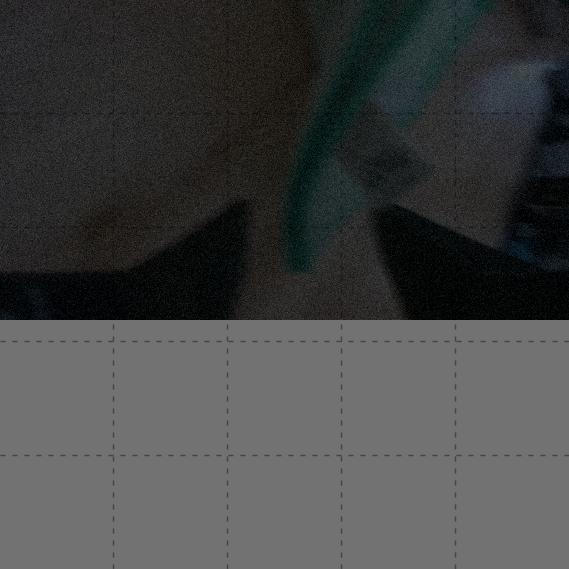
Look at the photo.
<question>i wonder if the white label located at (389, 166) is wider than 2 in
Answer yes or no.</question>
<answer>No</answer>
